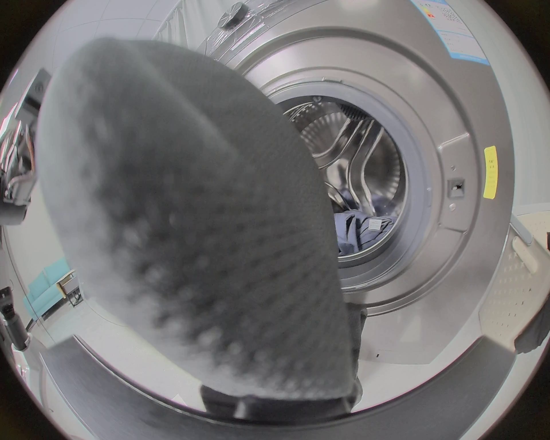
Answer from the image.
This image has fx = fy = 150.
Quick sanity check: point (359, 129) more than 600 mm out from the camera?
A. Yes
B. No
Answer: B
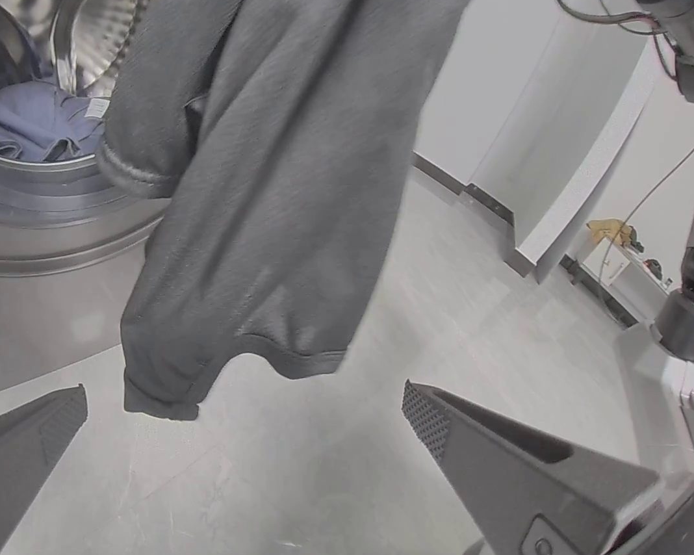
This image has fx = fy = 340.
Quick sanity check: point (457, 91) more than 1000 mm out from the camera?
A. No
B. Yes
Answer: B
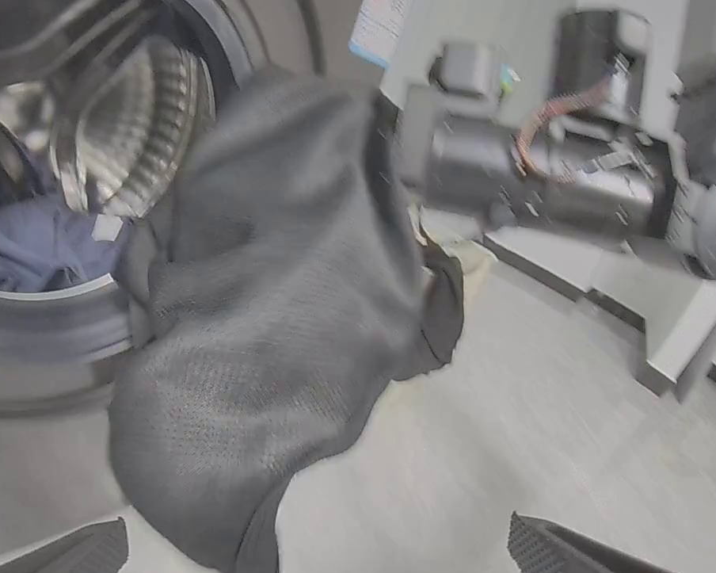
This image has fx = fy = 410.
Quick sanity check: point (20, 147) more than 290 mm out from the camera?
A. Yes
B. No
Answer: A
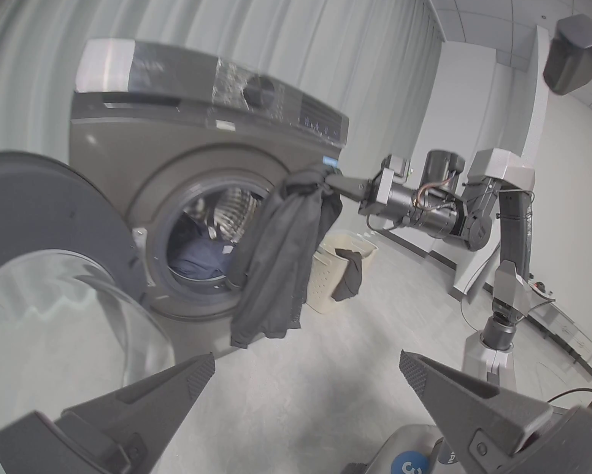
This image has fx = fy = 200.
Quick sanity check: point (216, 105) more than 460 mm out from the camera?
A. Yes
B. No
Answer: B
